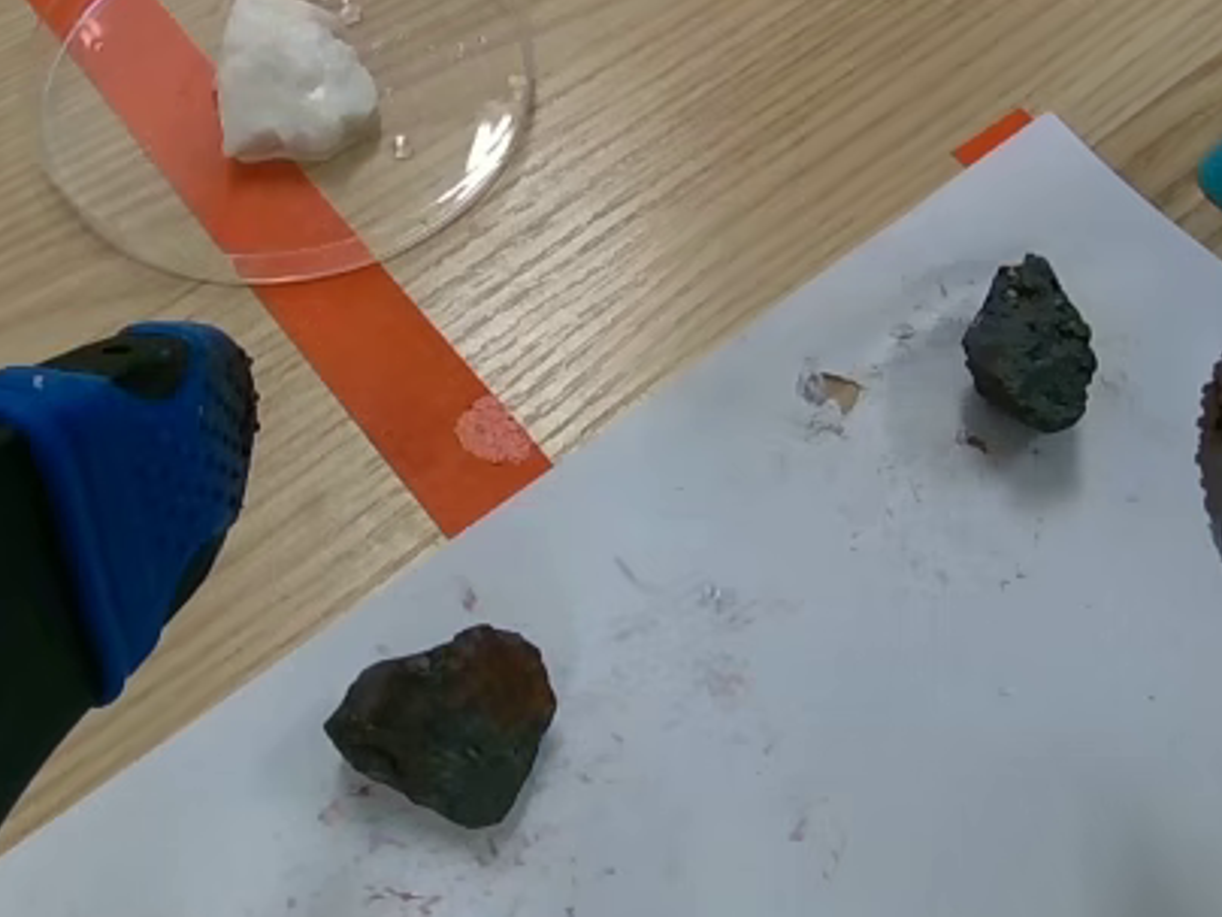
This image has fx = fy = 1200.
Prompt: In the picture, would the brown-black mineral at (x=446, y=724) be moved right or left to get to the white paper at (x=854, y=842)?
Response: Right

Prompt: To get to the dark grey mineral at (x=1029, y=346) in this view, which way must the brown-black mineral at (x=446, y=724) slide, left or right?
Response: Right

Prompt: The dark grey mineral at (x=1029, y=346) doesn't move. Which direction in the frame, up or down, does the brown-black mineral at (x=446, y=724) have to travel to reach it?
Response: Up

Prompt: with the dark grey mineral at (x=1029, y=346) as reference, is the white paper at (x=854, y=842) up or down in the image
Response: Down

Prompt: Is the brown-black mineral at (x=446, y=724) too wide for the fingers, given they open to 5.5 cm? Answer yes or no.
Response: No

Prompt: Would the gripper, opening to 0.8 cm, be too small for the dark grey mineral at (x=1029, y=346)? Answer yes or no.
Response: Yes

